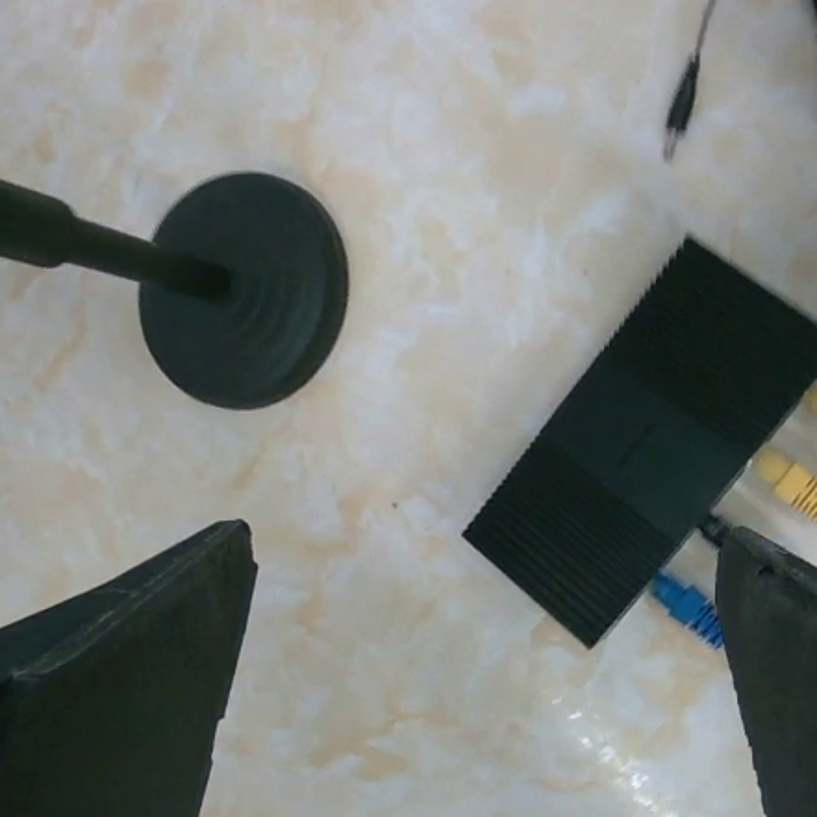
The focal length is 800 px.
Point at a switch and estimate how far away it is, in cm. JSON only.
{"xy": [656, 438], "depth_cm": 28.2}
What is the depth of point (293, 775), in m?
0.365
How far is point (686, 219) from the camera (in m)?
0.306
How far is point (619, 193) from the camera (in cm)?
31.5
